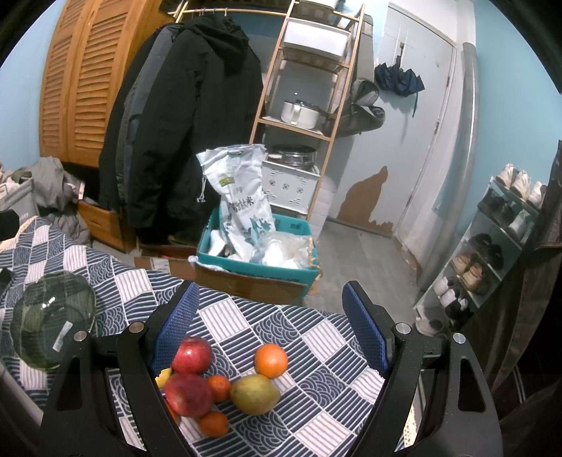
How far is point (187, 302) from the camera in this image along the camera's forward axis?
0.098 metres

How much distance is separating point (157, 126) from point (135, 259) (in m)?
0.505

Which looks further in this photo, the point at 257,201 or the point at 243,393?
the point at 257,201

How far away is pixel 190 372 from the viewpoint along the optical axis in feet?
0.846

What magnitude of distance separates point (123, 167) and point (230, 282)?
0.515 m

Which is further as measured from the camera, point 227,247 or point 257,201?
point 257,201

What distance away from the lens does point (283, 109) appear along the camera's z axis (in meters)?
0.776

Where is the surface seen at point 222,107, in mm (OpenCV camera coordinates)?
(-158, -382, 607)

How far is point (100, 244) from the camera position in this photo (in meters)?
0.875

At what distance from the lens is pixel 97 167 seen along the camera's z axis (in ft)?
2.223

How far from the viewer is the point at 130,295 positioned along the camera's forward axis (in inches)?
14.07

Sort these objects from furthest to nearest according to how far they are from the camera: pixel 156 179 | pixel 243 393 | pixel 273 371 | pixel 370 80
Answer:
pixel 370 80 → pixel 156 179 → pixel 273 371 → pixel 243 393

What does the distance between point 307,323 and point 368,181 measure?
1.456 meters

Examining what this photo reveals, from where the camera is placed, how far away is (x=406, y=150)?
1.397 meters

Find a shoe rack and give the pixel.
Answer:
(492, 246)

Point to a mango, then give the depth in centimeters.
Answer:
(255, 394), 24.3 centimeters

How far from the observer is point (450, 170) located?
3.886 feet

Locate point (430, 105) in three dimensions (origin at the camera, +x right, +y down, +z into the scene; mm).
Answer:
(1256, -964, 1163)

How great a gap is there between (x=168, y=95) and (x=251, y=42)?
25.69 inches
